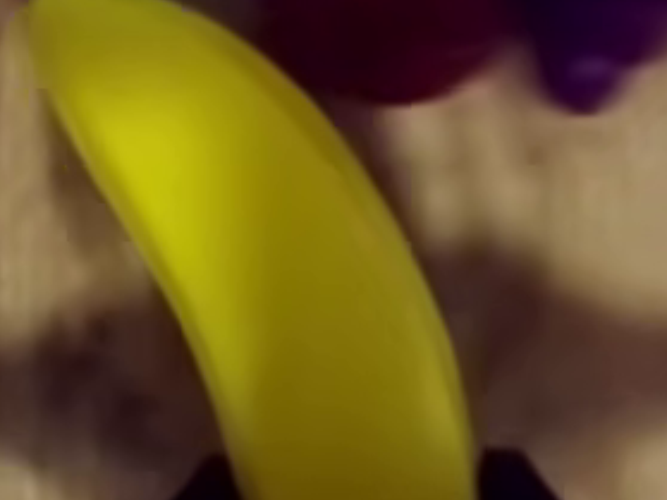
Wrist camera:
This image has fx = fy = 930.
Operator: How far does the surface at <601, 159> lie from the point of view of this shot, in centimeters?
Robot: I'd estimate 19.3 centimeters.
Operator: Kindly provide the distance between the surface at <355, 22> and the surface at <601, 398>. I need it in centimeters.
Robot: I'd say 9.8 centimeters.
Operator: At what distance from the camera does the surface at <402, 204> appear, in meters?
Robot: It's 0.193 meters away.
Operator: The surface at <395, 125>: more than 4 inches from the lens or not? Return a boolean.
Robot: true
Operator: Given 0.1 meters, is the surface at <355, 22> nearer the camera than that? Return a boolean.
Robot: false
